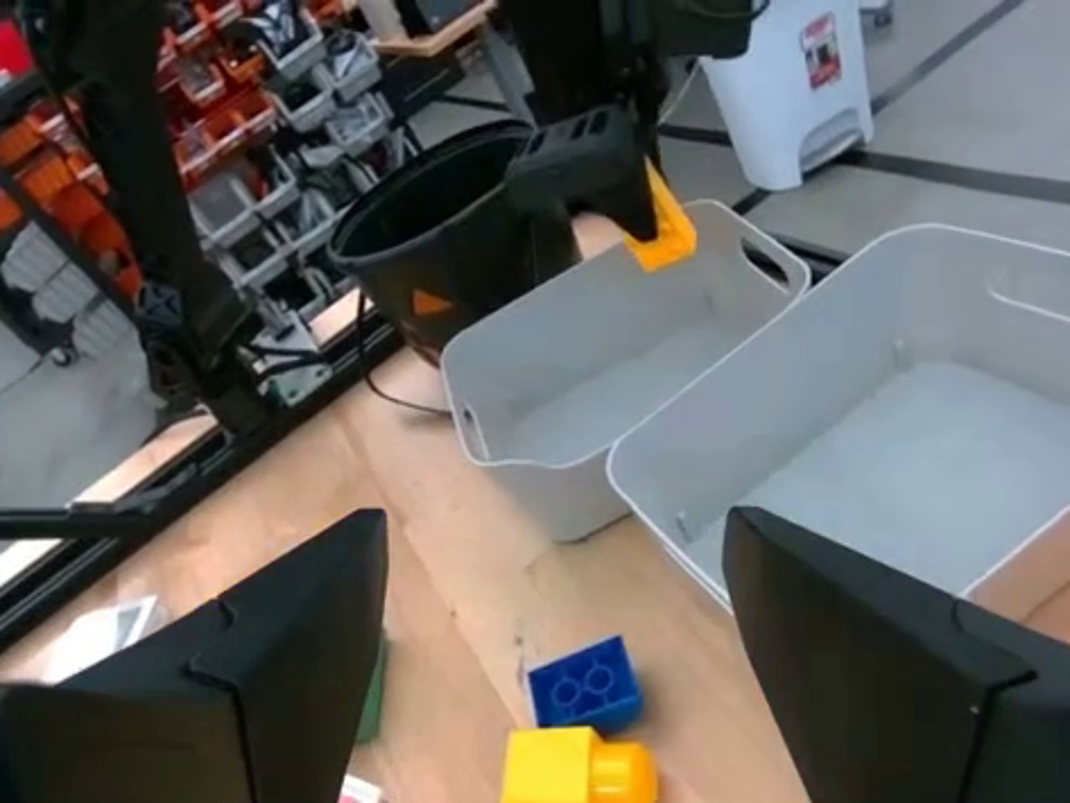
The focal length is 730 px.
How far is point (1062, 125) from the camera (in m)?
1.719
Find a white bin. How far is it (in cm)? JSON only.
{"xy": [948, 417], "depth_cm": 34.9}
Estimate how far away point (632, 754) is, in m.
0.287
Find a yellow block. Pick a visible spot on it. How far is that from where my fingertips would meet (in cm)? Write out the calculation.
Where the fingertips would meet: pixel (553, 537), depth ≈ 10.9 cm
Yellow block: pixel (573, 772), depth ≈ 28.8 cm
Forward = object depth − fingertip depth = 28.8 − 10.9 = 17.9 cm
Right of the fingertips ≈ 2.5 cm
Down from the fingertips ≈ 12.4 cm
Straight-line distance = √(forward² + right² + down²) = √(17.9² + 2.5² + 12.4²) = 21.9 cm
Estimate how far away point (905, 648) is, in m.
0.066
